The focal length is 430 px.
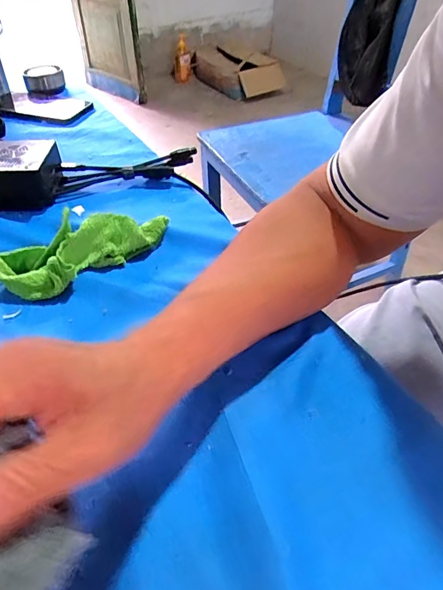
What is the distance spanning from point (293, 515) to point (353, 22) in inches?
41.22

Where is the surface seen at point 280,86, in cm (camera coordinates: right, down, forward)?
(30.6, -108.5, 216.1)

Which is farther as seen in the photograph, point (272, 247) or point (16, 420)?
point (272, 247)

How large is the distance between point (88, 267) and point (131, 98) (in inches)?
87.41

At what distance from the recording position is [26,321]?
0.336 meters

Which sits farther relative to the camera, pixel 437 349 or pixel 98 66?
pixel 98 66

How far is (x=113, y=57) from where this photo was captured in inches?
80.32

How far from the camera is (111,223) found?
38.0 centimetres

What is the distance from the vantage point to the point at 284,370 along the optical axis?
308 mm

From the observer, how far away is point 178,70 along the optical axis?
221.0cm

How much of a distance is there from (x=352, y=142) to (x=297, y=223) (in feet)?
0.244

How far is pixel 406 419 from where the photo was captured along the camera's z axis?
0.287m

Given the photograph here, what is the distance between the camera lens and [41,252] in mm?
362

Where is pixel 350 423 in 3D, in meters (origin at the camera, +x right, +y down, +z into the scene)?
(0.081, 0.081, 0.283)

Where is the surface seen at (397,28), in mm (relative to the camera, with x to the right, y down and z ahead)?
(368, -559, 874)

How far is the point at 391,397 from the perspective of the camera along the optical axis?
29.7 cm

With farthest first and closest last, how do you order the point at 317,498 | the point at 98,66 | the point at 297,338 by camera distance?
the point at 98,66 > the point at 297,338 > the point at 317,498

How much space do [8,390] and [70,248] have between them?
8.12 inches

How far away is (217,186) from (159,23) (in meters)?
1.630

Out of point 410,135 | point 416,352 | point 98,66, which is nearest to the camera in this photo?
point 410,135

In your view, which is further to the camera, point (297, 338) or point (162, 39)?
point (162, 39)

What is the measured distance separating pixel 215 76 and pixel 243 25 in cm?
43.9

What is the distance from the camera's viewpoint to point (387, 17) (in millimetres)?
868
